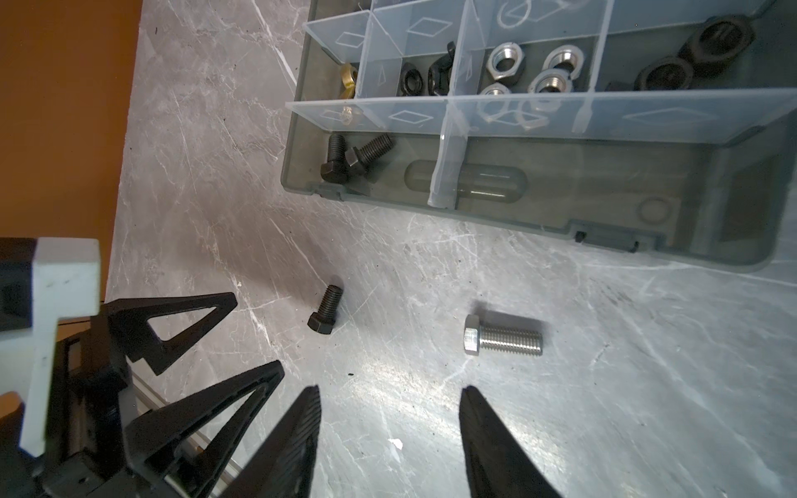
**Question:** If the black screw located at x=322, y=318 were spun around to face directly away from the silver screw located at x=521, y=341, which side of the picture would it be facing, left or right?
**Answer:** left

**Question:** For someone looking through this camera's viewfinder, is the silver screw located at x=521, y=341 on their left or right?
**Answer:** right

